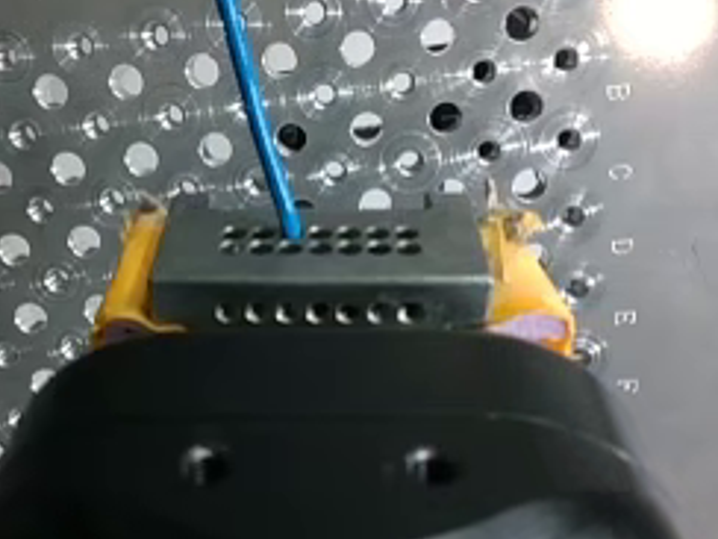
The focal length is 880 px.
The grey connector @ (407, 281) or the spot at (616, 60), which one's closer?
the grey connector @ (407, 281)

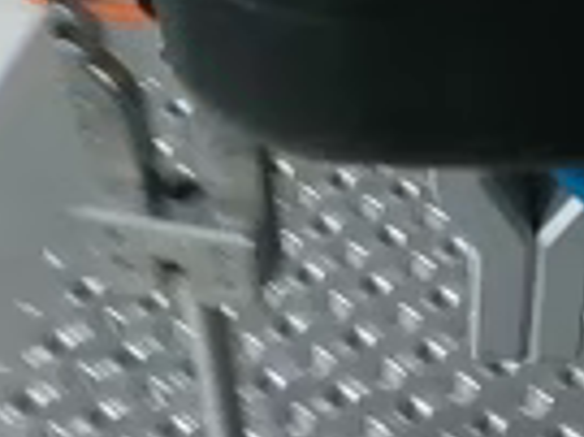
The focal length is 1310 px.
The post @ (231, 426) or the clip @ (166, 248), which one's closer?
the clip

